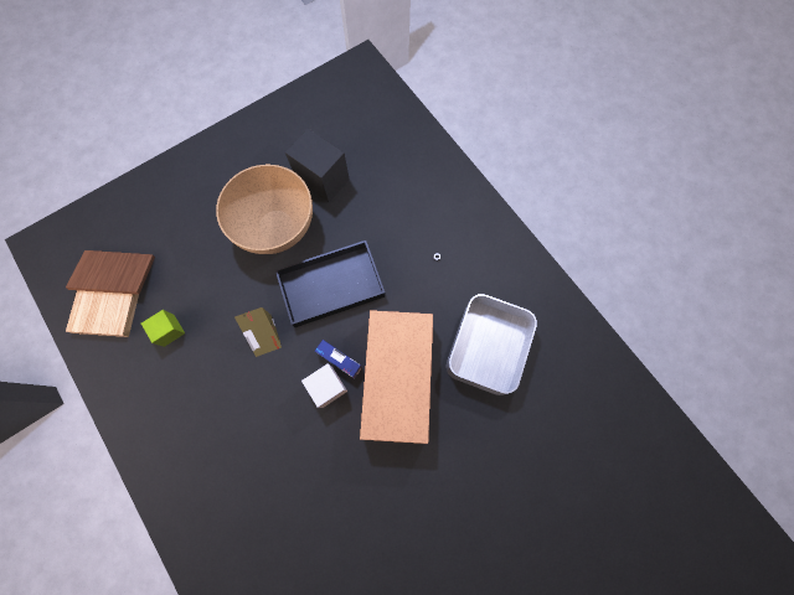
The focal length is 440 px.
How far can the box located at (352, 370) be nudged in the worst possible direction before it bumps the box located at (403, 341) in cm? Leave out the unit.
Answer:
1.2
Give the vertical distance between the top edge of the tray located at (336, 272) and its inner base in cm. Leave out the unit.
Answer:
2.7
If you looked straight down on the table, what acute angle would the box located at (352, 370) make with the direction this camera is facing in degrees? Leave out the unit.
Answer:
56
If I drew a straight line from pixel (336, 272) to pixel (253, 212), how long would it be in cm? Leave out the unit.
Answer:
21.6
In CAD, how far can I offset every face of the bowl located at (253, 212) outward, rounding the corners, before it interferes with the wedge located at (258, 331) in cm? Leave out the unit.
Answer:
10.3
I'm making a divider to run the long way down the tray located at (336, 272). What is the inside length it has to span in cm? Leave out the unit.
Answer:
18.0
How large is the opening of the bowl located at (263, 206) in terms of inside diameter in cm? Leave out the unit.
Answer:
17.3
